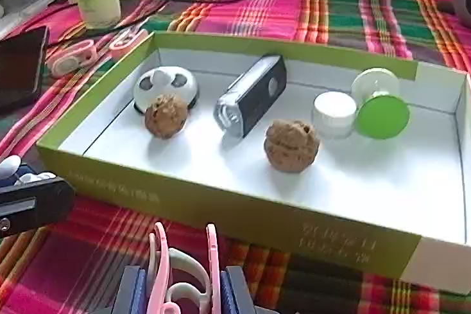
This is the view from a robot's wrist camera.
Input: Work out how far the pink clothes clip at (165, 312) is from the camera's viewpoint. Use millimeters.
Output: 108 mm
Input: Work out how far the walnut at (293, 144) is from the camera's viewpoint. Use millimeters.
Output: 201 mm
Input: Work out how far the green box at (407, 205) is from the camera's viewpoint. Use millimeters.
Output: 186 mm
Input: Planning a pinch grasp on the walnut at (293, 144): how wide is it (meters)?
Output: 0.030 m
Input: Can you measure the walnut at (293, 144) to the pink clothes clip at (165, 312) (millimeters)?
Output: 126 mm
